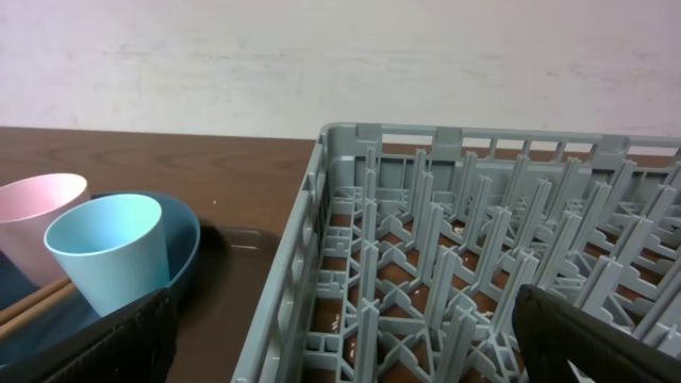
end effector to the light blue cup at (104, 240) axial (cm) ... 16.8
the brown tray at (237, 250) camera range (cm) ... 36.2
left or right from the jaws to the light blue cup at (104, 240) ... left
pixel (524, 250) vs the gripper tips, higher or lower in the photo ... higher
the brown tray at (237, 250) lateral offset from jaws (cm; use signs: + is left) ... 10.6
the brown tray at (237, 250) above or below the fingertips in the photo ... above
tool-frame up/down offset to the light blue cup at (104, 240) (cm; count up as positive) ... -8.5
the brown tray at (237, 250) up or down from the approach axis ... down
